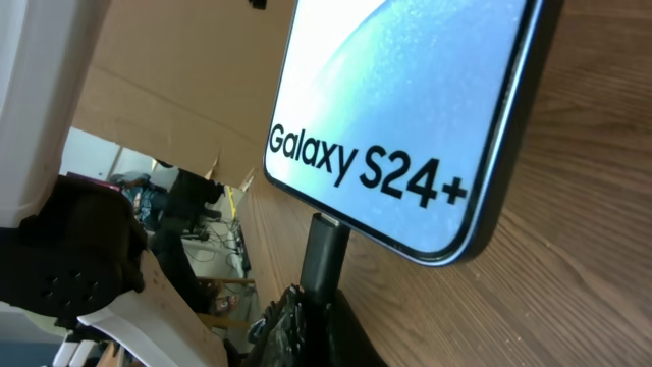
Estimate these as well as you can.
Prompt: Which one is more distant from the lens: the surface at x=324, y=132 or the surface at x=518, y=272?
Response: The surface at x=518, y=272, it's more distant.

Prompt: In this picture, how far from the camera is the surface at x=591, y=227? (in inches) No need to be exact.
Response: The surface at x=591, y=227 sits about 11 in away.

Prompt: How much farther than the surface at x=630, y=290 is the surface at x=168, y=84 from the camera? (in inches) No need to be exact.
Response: The gap is 19 in.

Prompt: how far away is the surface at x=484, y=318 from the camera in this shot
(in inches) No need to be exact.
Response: It's about 13 in away.

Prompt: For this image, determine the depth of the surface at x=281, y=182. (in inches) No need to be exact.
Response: I'd estimate 4 in.

